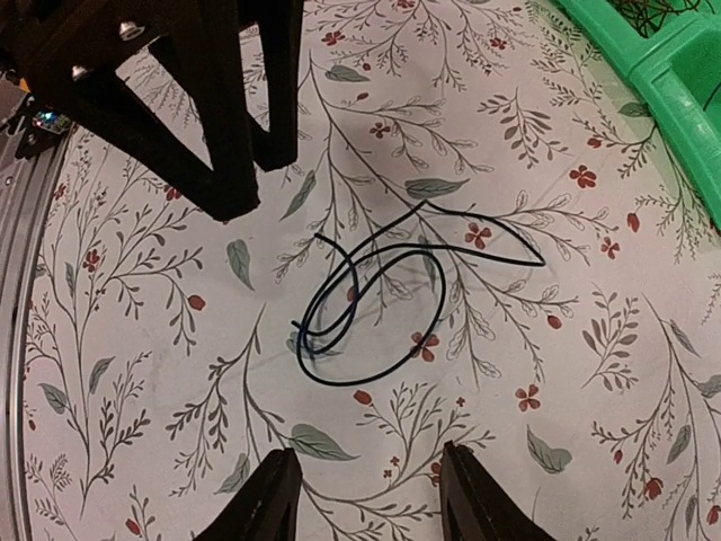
**Looking at this photo, what's the depth of pixel (133,375)?**
around 7.1 inches

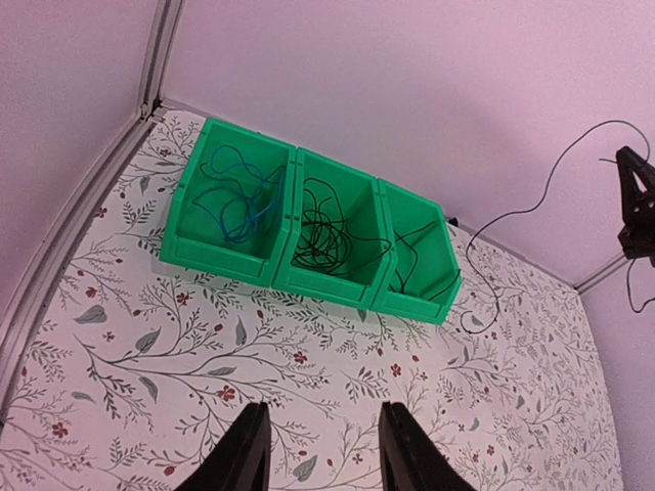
**Looking at this photo, what's the depth of pixel (362,330)?**
around 16.4 inches

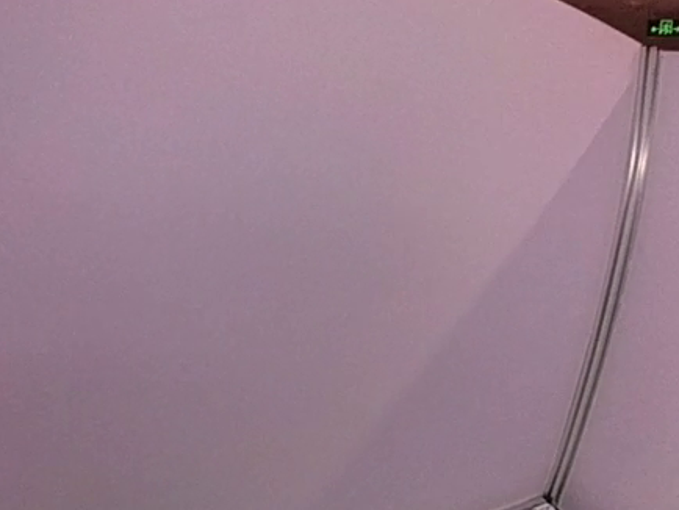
**Looking at this photo, what's the depth of pixel (673,25)?**
around 110.5 inches

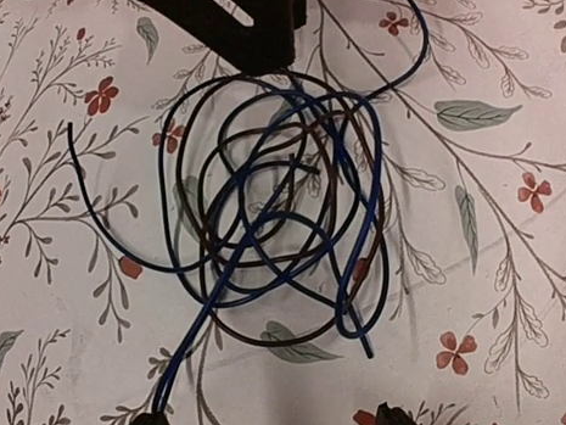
**Looking at this photo, what's the depth of pixel (313,122)?**
around 5.9 inches

